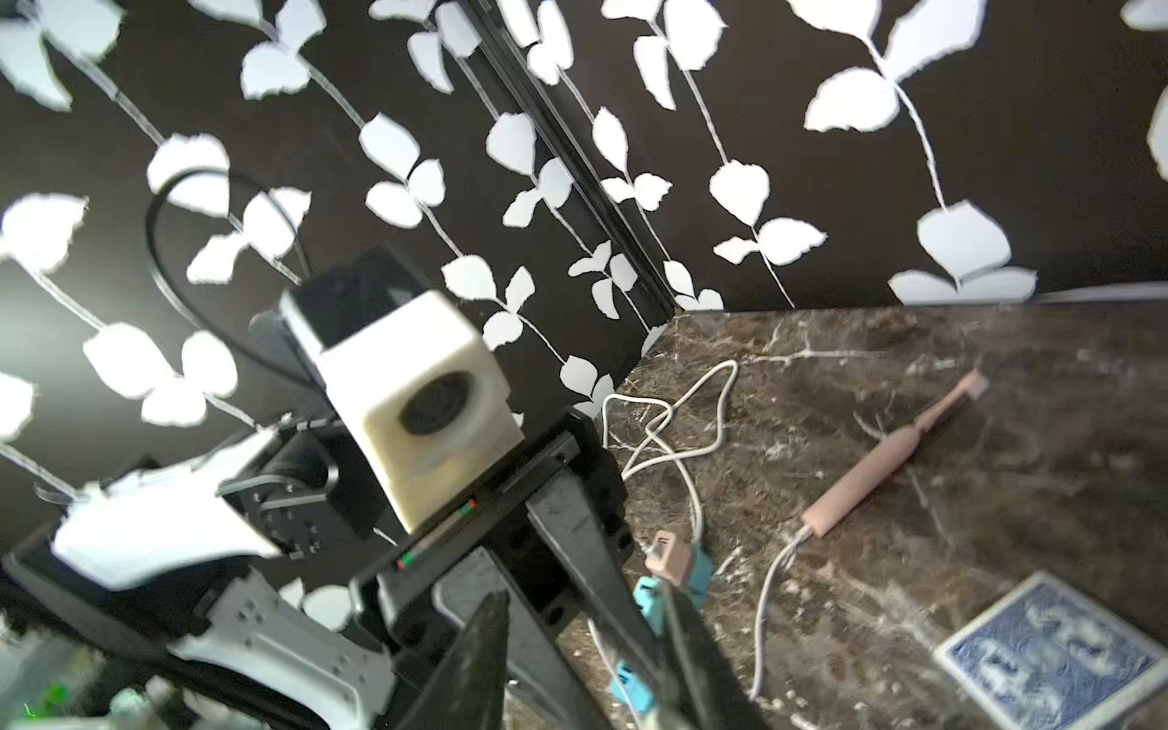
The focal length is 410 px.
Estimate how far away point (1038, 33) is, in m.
0.328
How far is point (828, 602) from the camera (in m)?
0.367
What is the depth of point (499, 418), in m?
0.127
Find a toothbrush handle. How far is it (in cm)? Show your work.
Pixel: (886, 457)
Edge pixels: (810, 526), (917, 429)
Size in the image = √((917 − 810)² + (526 − 429)²) = 144 px
Physical size ≈ 13.7 cm
Distance from the camera = focal length × physical size / size in the image = 410 × 13.7 / 144 = 39.0 cm
